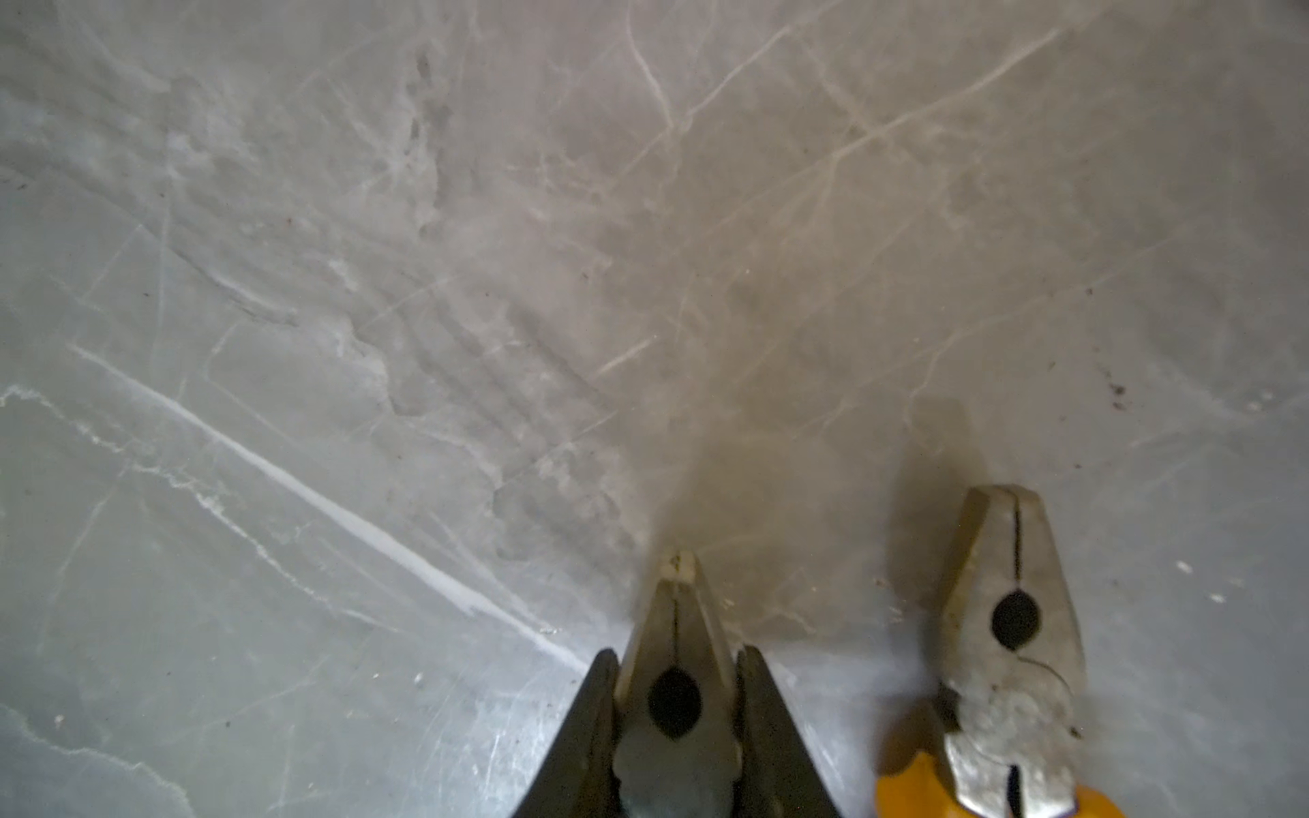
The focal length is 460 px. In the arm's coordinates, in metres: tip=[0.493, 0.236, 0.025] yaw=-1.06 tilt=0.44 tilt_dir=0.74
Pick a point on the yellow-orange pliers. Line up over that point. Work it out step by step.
Yellow-orange pliers: pixel (1009, 638)
Where the gripper would land: (671, 674)
Offset right in the picture ≈ 0.064 m
Offset up in the picture ≈ 0.011 m
Picture right, in the arm's axes = (cos(yaw), sin(yaw)) = (cos(-1.06), sin(-1.06)) = (0.489, -0.872)
Picture up, in the arm's axes = (-sin(yaw), cos(yaw)) = (0.872, 0.489)
Move = offset right * picture right + offset up * picture up = 0.064 * (0.489, -0.872) + 0.011 * (0.872, 0.489) = (0.041, -0.050) m
Goal = tip + move = (0.493, 0.236) + (0.041, -0.050) = (0.534, 0.186) m
Distance to move = sqrt(0.041^2 + (-0.050)^2) = 0.065 m
Lined up already (within 0.02 m)? 0.065 >= 0.02, so no
